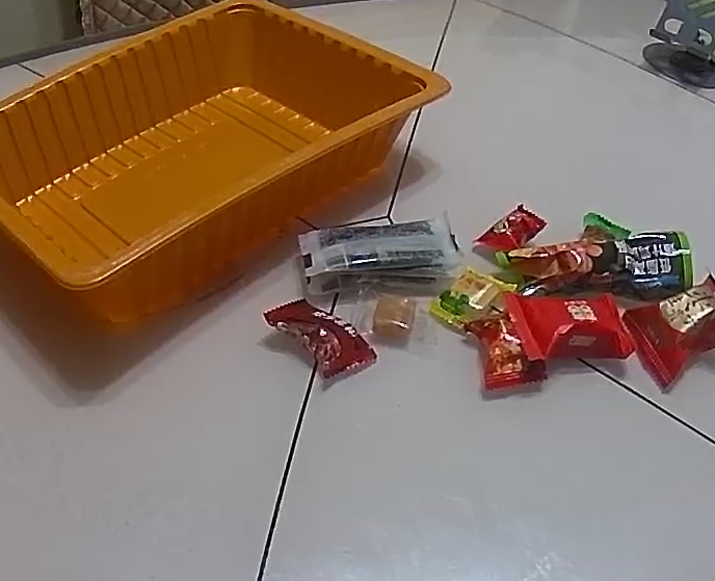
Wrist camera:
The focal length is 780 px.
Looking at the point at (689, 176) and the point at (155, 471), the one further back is the point at (689, 176).
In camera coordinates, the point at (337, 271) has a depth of 16.7 inches.
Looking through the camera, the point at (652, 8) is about 31.2 inches away.
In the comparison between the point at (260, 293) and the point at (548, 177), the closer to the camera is the point at (260, 293).
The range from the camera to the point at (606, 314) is 15.7 inches.
